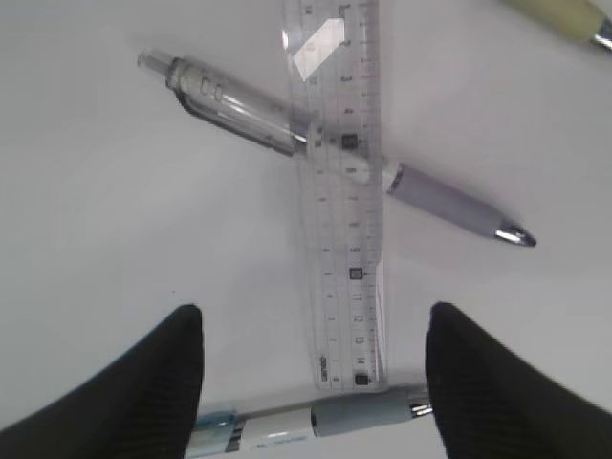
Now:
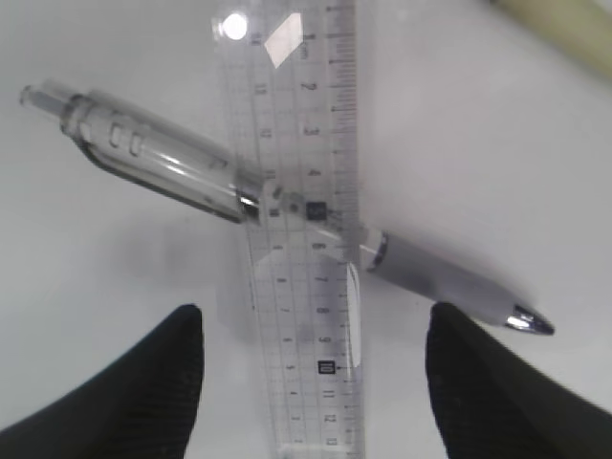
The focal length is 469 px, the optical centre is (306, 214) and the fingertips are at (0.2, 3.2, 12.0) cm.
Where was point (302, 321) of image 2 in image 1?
[337, 234]
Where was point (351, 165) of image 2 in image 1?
[376, 105]
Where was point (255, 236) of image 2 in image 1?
[303, 164]
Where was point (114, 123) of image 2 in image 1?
[203, 78]
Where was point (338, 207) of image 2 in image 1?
[365, 137]
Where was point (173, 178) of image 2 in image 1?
[243, 119]
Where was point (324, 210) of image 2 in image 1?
[355, 141]
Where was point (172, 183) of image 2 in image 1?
[242, 123]
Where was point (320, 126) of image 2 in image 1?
[353, 75]
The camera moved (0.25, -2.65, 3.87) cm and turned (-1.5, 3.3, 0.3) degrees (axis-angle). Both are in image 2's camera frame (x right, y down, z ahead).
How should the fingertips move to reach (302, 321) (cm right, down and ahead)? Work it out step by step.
Same point in image 1: (337, 234)
Lens distortion: small
Without the rotation = (337, 234) rotated by (1.5, -3.3, -0.3) degrees = (310, 222)
Shift in y = 222 - 321 = -99 px
Pixels from centre = 222 - 214 = 8 px
Depth = (focal length * move down - pixels from centre * move ahead) / shift = (469 * (-2.65) - 8 * 3.87) / (-99) = (-1242.85 - 30.96) / (-99) = -1273.81 / (-99) = 12.9 cm
Right of the camera = (x - centre x) * depth / focal length = (302 - 306) * 12.9 / 469 = -0.1 cm
Down from the camera = (y - centre y) * depth / focal length = (321 - 214) * 12.9 / 469 = 2.9 cm
From the fingertips = (right, down, depth) - fingertips = (-0.1, 2.9, 12.9) - (0.2, 3.2, 12.0) = (-0.3, -0.3, 0.9) cm
If I closed now, would that point be between the fingertips? maybe
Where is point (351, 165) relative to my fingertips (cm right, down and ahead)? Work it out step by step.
Same point in image 1: (376, 105)
Lens distortion: small
Without the rotation = (376, 105) rotated by (1.5, -3.3, -0.3) degrees = (348, 92)
Shift in y = 92 - 165 = -73 px
Pixels from centre = 92 - 214 = -122 px
Depth = (focal length * move down - pixels from centre * move ahead) / shift = (469 * (-2.65) - (-122) * 3.87) / (-73) = (-1242.85 - (-472.14)) / (-73) = -770.71 / (-73) = 10.6 cm
Right of the camera = (x - centre x) * depth / focal length = (351 - 306) * 10.6 / 469 = 1.0 cm
Down from the camera = (y - centre y) * depth / focal length = (165 - 214) * 10.6 / 469 = -1.1 cm
From the fingertips = (right, down, depth) - fingertips = (1.0, -1.1, 10.6) - (0.2, 3.2, 12.0) = (0.8, -4.3, -1.4) cm
If I closed now, would that point be between the fingertips? no
